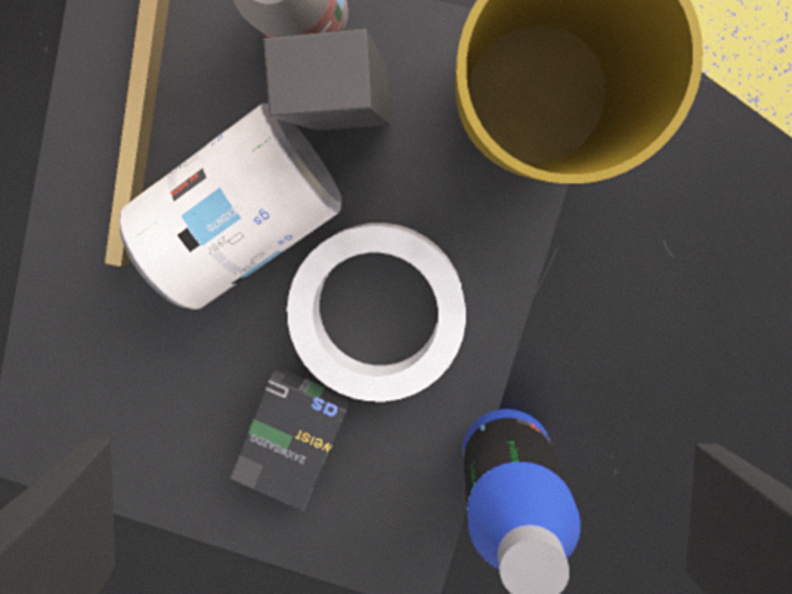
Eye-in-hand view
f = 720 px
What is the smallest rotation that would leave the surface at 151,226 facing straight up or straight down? 21°.
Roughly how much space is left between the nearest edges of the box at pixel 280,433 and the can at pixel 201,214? 6.0 cm.
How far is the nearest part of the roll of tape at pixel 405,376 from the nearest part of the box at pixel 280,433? 0.9 cm.
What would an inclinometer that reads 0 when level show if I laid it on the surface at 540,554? 0°.
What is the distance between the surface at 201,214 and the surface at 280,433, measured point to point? 15.1 cm.
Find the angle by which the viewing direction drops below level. 79°.
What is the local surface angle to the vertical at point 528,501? 28°.
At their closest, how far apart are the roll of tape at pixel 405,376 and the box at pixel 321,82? 5.9 cm.
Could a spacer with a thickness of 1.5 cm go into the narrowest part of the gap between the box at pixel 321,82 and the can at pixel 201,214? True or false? False.
